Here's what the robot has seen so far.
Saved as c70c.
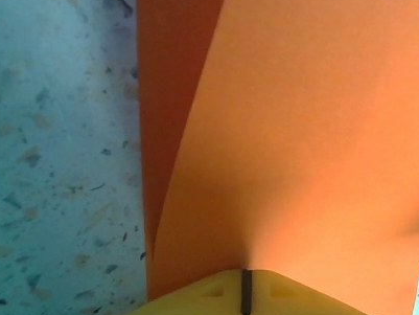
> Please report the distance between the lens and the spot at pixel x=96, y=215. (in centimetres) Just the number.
7.1
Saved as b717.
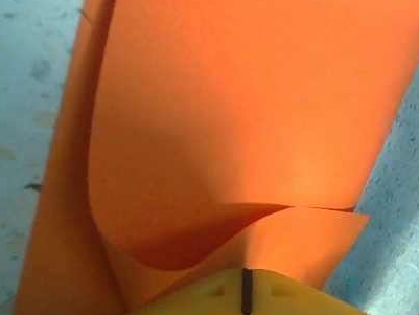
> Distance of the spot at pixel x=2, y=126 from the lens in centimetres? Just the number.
4.7
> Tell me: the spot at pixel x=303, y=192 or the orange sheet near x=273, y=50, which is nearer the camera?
orange sheet near x=273, y=50
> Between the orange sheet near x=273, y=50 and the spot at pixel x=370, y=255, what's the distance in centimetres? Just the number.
12.6
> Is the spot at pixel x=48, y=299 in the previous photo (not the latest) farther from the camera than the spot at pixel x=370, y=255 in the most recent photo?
No.
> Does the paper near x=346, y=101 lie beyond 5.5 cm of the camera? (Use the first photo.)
Yes.
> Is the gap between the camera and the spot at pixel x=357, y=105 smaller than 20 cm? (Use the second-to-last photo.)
Yes.
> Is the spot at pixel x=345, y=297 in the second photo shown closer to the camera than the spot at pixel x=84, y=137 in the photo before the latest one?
No.
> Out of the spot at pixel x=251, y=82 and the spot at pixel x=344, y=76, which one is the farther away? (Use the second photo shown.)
spot at pixel x=344, y=76
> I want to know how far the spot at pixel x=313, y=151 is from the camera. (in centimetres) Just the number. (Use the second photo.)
9.9
